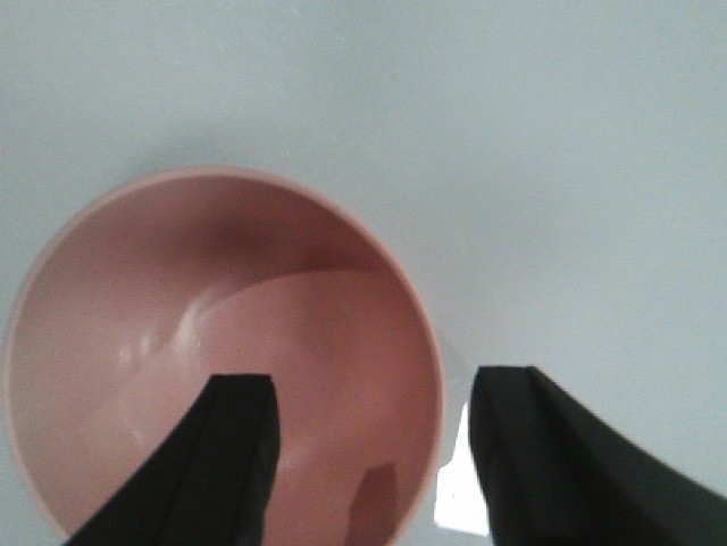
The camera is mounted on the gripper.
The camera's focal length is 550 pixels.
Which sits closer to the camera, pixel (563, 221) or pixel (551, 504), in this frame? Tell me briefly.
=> Weighing pixel (563, 221) against pixel (551, 504) for camera distance, the nearer is pixel (551, 504).
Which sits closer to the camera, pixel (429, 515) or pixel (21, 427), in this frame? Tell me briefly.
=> Weighing pixel (429, 515) against pixel (21, 427) for camera distance, the nearer is pixel (21, 427).
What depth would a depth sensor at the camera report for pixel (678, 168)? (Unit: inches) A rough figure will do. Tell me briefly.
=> From where the picture was taken, pixel (678, 168) is about 8 inches away.
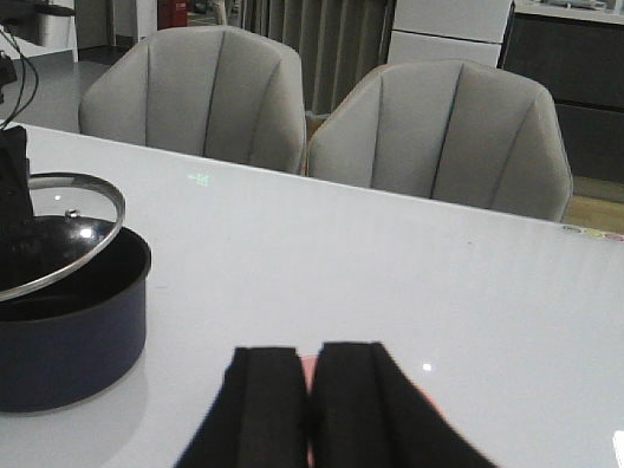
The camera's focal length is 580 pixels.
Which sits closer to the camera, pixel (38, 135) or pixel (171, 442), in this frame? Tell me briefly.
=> Weighing pixel (38, 135) against pixel (171, 442) for camera distance, the nearer is pixel (171, 442).
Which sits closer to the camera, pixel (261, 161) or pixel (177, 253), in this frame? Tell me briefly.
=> Weighing pixel (261, 161) against pixel (177, 253) for camera distance, the nearer is pixel (177, 253).
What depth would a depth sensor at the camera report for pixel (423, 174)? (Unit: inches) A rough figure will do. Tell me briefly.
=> From where the picture was taken, pixel (423, 174) is about 45 inches away.
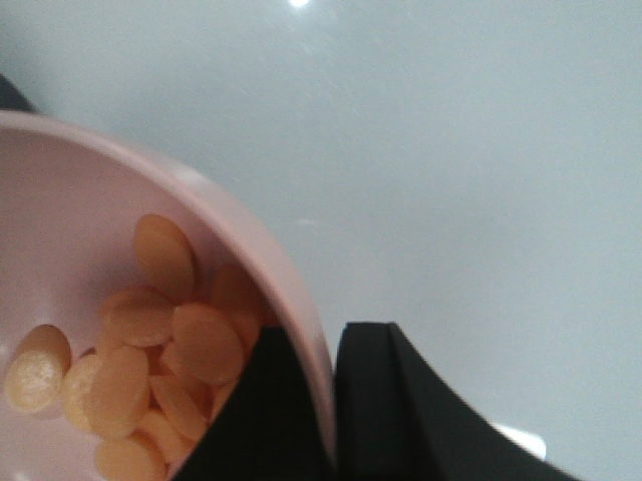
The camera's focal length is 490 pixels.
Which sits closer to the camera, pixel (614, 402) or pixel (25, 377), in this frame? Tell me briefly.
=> Weighing pixel (614, 402) against pixel (25, 377) for camera distance, the nearer is pixel (25, 377).
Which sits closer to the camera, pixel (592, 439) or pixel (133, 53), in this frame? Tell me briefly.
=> Weighing pixel (592, 439) against pixel (133, 53) for camera distance, the nearer is pixel (592, 439).
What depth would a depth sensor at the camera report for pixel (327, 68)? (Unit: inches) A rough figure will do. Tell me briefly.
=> From where the picture was taken, pixel (327, 68) is about 10 inches away.
